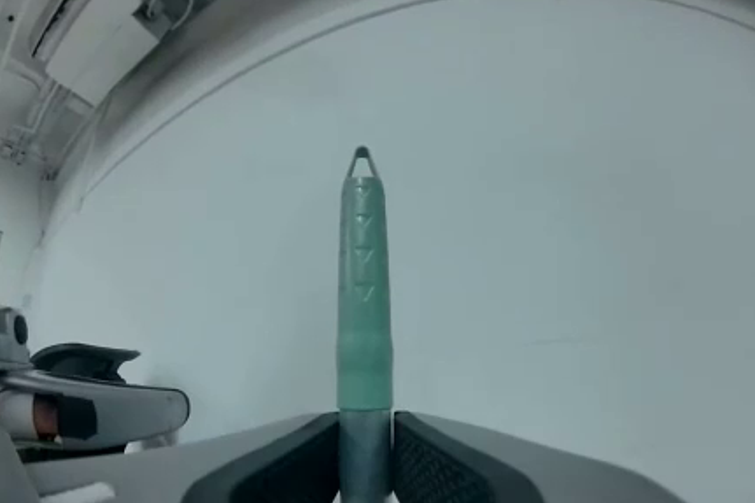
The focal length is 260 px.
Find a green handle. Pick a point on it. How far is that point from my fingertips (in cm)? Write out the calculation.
Where the fingertips would meet: pixel (359, 413), depth ≈ 10.7 cm
Green handle: pixel (365, 353), depth ≈ 9.5 cm
Ahead = object depth - fingertip depth = 9.5 - 10.7 = -1.2 cm
Right of the fingertips ≈ 0.3 cm
Down from the fingertips ≈ -2.9 cm
Distance = sqrt(ahead^2 + right^2 + down^2) = sqrt((-1.2)^2 + 0.3^2 + (-2.9)^2) = 3.2 cm
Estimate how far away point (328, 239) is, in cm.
47.2
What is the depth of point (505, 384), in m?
0.355
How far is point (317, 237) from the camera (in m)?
0.479
